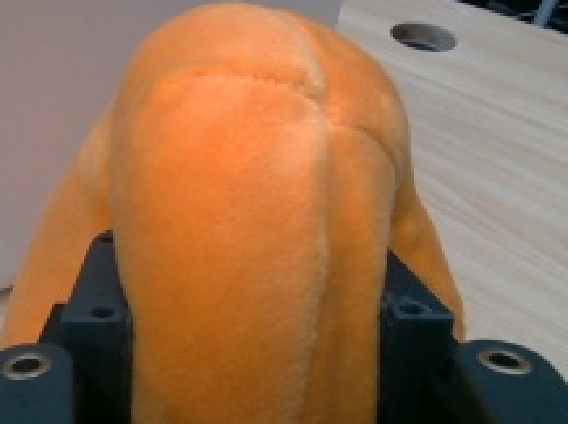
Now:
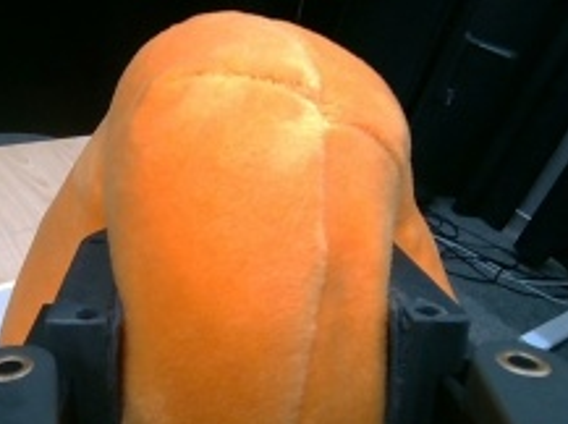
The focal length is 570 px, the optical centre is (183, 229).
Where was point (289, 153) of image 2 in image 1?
moved
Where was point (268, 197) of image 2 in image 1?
moved
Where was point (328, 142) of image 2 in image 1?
moved
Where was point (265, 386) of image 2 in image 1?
moved
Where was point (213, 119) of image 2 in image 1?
moved
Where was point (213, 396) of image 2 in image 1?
moved
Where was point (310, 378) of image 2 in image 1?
moved
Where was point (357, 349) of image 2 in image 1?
moved
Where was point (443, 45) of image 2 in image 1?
out of view
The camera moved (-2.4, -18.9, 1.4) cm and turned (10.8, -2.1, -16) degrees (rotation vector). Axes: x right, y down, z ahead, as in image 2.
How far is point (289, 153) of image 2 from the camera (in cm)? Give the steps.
Same point in image 1: it moved, so can't triangulate
Depth ≈ 7.3 cm
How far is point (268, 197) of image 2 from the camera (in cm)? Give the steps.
Same point in image 1: it moved, so can't triangulate
Depth ≈ 7.2 cm
